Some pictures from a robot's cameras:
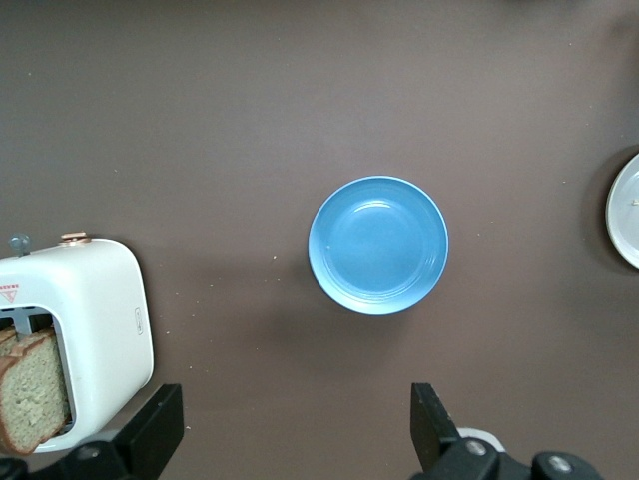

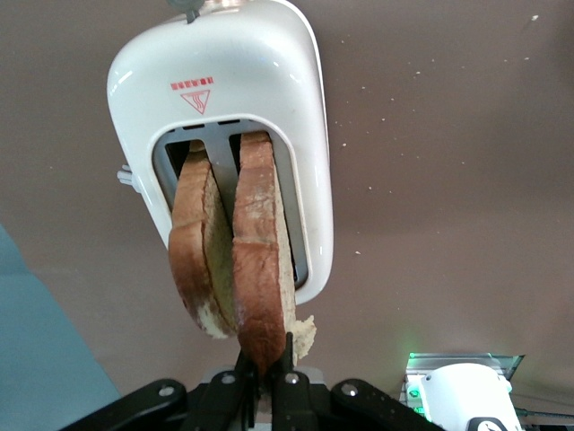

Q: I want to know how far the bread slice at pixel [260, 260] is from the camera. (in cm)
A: 13.3 centimetres
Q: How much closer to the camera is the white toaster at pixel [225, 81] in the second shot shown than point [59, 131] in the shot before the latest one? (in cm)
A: 35.5 centimetres
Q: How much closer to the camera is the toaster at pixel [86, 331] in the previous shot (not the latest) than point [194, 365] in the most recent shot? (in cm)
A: 22.2 centimetres
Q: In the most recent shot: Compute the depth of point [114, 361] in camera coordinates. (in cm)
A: 64.9 centimetres
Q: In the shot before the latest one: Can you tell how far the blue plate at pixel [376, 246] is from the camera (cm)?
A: 56.8 centimetres
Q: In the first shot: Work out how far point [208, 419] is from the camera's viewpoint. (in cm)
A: 60.5 centimetres
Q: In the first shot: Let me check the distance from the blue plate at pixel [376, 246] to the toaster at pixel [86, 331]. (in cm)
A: 38.1 centimetres
